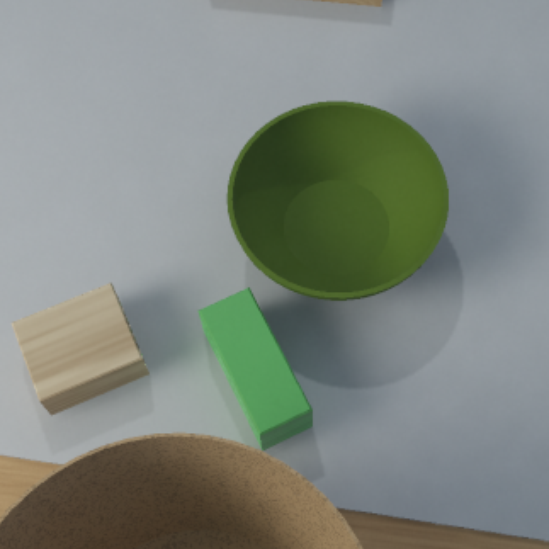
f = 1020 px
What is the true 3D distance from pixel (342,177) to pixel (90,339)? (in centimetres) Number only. 12.1
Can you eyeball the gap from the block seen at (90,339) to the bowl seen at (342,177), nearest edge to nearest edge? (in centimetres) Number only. 5.0
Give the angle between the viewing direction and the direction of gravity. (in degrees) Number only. 24
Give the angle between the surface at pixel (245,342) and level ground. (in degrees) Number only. 0
